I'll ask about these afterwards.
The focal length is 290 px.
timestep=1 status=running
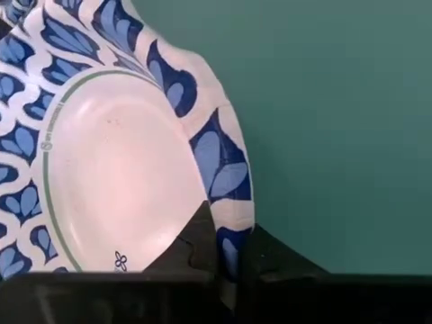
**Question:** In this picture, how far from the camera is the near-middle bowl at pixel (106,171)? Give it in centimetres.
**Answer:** It's about 16.1 cm away.

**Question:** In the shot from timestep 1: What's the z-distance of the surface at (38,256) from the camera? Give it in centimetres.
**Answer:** The depth is 16.1 cm.

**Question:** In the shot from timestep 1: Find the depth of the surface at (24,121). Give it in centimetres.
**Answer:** 15.9 cm or so.

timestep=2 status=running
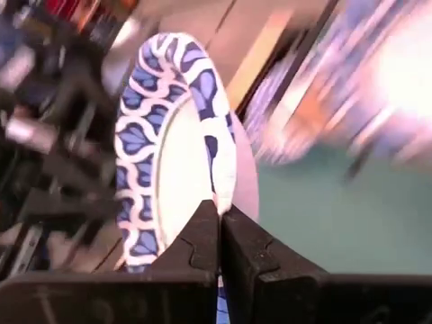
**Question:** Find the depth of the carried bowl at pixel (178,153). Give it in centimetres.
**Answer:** I'd estimate 18.6 cm.

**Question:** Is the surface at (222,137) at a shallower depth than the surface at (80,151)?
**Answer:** yes

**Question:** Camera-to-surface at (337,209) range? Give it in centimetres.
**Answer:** The camera is 39.8 cm from the surface at (337,209).

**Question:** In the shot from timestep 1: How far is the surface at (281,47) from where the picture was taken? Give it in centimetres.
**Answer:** Roughly 13.7 cm from the viewpoint.

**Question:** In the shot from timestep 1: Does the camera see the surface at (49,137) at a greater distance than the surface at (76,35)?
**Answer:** yes

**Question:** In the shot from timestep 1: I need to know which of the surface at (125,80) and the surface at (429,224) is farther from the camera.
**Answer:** It's the surface at (125,80).

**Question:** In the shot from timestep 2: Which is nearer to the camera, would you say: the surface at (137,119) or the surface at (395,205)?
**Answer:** The surface at (137,119) is closest.

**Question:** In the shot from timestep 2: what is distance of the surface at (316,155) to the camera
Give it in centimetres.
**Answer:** Somewhere near 45.7 cm.

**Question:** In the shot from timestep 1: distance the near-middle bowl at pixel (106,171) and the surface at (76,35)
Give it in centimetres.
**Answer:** I get 7.1 cm.

